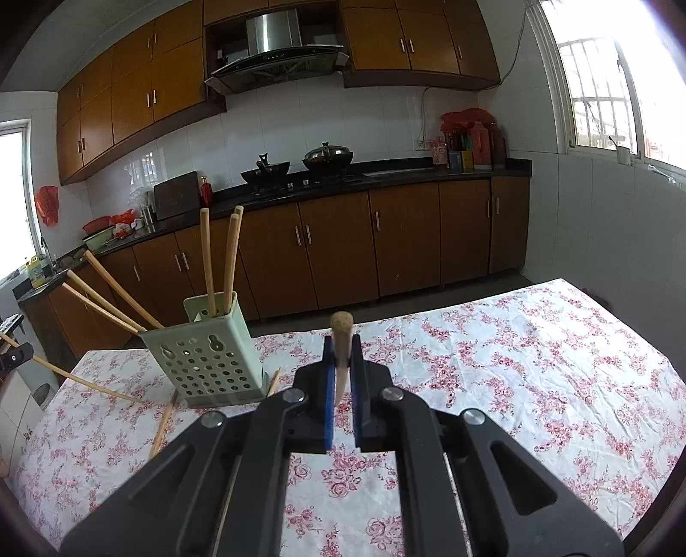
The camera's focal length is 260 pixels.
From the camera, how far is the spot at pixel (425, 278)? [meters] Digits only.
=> 1.61
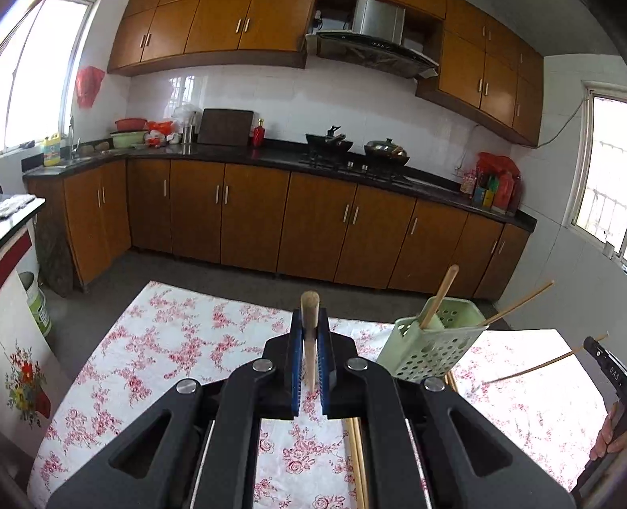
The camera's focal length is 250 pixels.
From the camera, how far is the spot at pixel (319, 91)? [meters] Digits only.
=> 1.57
